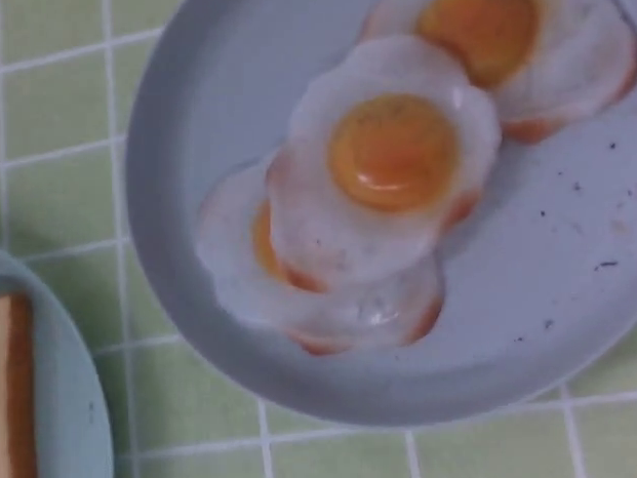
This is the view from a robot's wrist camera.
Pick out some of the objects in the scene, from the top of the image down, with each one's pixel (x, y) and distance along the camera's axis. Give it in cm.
fried egg: [387, 150], 29.6 cm
fried egg: [234, 222], 32.5 cm

